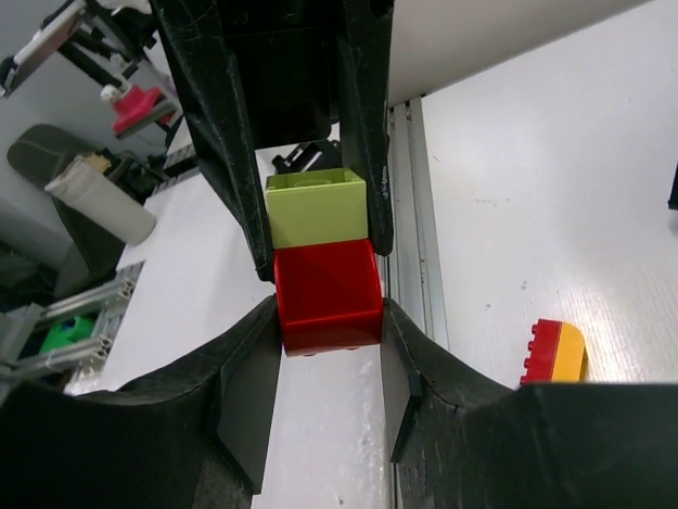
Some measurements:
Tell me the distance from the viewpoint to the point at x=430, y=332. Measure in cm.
It's about 45.0 cm away.
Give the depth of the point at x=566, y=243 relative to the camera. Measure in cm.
I'd estimate 42.3 cm.
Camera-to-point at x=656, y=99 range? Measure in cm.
About 46.4 cm.
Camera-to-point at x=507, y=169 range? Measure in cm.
It's about 51.6 cm away.
